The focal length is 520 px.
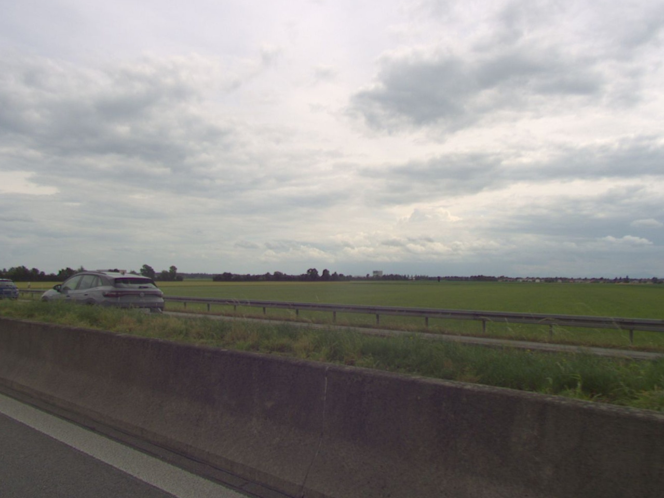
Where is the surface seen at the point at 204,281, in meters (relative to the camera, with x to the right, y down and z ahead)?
(-2.73, 0.66, 10.88)

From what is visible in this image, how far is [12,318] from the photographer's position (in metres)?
7.60

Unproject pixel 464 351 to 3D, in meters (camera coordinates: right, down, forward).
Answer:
(2.97, 2.25, 11.84)

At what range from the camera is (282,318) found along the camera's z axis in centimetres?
547

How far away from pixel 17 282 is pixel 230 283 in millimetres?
22537

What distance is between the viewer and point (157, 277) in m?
11.3

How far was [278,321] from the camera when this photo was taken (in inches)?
242

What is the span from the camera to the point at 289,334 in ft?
49.2

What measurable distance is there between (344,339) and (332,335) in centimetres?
149

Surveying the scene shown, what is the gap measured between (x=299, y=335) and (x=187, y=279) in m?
5.21

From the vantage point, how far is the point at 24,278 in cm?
2753

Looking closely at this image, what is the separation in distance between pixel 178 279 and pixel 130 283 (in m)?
1.90

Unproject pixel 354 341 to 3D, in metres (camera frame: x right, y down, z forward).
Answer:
(0.58, 2.35, 13.55)

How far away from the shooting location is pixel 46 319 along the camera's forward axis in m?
7.23

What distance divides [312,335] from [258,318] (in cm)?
941

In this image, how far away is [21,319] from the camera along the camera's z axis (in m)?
7.27

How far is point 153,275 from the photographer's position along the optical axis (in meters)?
11.7
